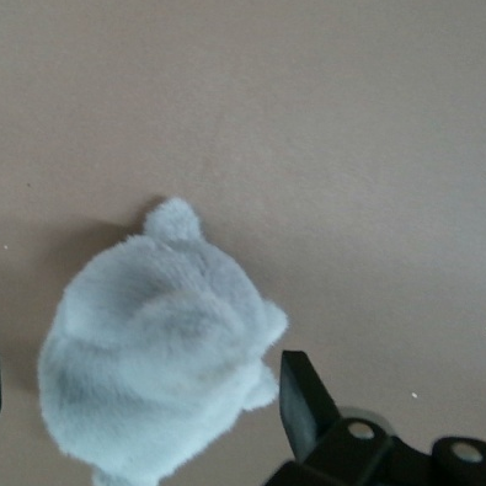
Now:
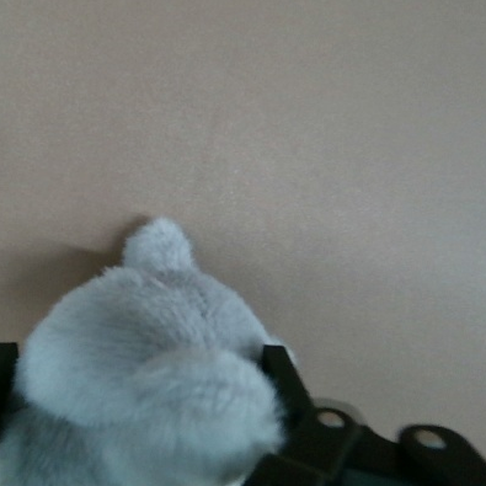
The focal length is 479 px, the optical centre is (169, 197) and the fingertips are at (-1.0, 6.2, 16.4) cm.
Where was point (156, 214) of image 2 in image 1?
[171, 195]
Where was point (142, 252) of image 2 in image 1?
[158, 225]
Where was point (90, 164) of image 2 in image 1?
[116, 153]
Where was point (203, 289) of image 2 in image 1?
[205, 254]
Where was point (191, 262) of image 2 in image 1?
[199, 234]
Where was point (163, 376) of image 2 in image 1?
[162, 309]
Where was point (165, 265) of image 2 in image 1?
[176, 235]
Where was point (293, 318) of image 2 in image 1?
[287, 284]
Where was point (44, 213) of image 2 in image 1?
[79, 193]
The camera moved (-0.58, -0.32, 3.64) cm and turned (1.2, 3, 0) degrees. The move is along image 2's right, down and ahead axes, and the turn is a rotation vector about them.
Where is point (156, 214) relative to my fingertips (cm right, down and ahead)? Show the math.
Same point in image 1: (171, 195)
Lens distortion: small, but there's too little parallax to triangulate reliably
Estimated depth ≈ 17.7 cm
Right of the camera = (x - centre x) × depth / focal length = (156 - 169) × 17.7 / 479 = -0.5 cm
Down from the camera = (y - centre y) × depth / focal length = (214 - 197) × 17.7 / 479 = 0.6 cm
From the fingertips = (right, down, depth) - fingertips = (-0.5, 0.6, 17.7) - (-1.0, 6.2, 16.4) = (0.5, -5.6, 1.3) cm
Would the fingertips close on that exact spot? no
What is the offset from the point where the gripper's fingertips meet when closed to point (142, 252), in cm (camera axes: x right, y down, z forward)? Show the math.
Same point in image 1: (158, 225)
Lens distortion: small
With the camera's turn undone = (158, 225) rotated by (-1.2, -3, 0) degrees = (133, 235)
Shift in y = 235 - 252 = -17 px
Pixels from centre = 235 - 197 = 38 px
Depth = (focal length × move down - pixels from centre × move ahead) / shift = (479 × (-0.32) - 38 × 3.64) / (-17) = (-153.28 - 138.32) / (-17) = -291.6 / (-17) = 17.2 cm
Right of the camera = (x - centre x) × depth / focal length = (142 - 169) × 17.2 / 479 = -1.0 cm
Down from the camera = (y - centre y) × depth / focal length = (252 - 197) × 17.2 / 479 = 2.0 cm
From the fingertips = (right, down, depth) - fingertips = (-1.0, 2.0, 17.2) - (-1.0, 6.2, 16.4) = (0.0, -4.2, 0.8) cm
Would the fingertips close on that exact spot? no
